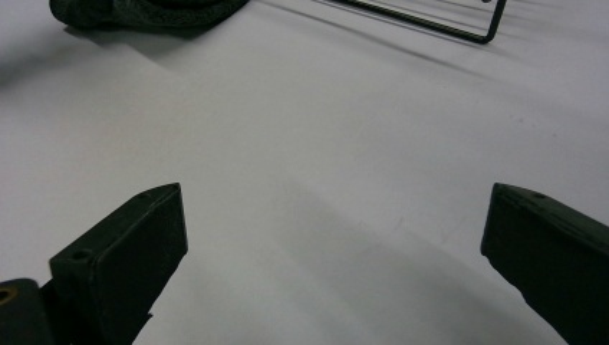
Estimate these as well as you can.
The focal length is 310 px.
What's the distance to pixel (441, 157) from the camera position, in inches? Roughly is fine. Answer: about 6 inches
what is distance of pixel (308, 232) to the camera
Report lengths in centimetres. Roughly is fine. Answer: about 14 centimetres
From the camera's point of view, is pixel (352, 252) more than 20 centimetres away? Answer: no
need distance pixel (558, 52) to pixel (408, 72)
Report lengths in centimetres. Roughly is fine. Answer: about 8 centimetres
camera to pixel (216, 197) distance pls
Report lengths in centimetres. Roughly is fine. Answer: about 16 centimetres
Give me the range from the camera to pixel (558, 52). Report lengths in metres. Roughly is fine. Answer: about 0.17 metres
